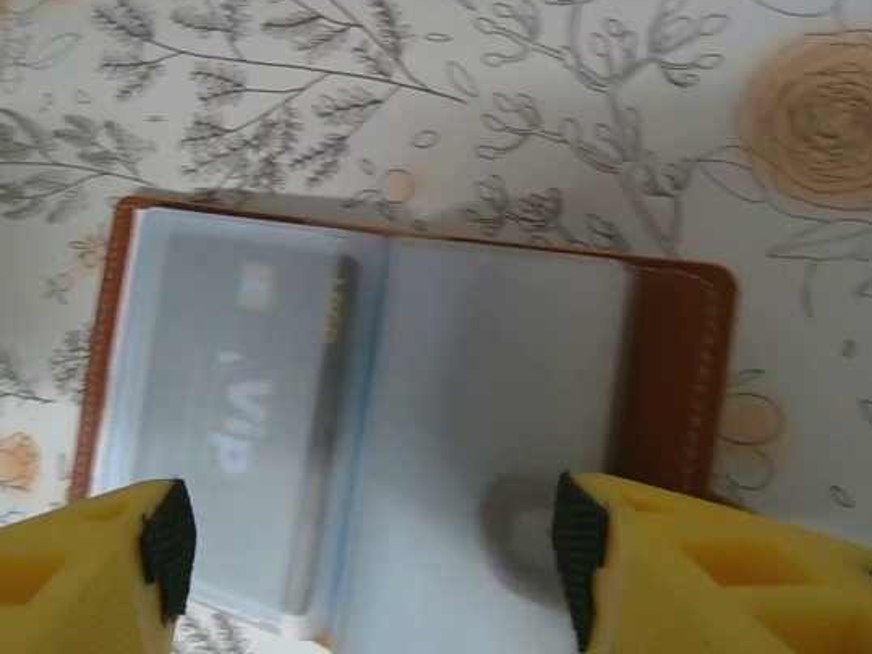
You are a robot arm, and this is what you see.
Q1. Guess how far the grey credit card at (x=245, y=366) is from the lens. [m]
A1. 0.154 metres

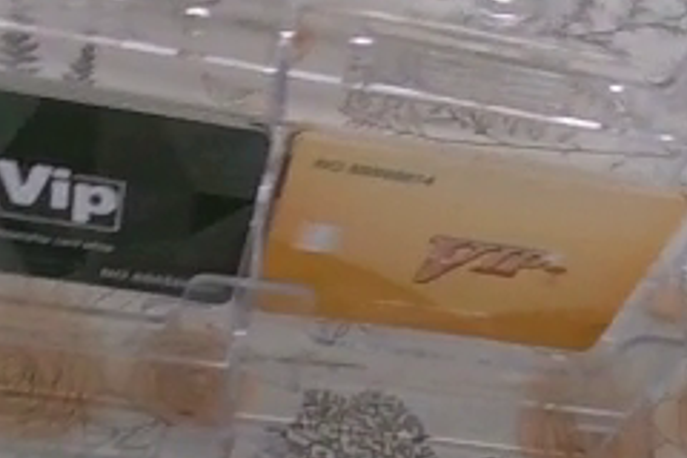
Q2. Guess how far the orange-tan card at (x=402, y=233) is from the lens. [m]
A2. 0.240 metres

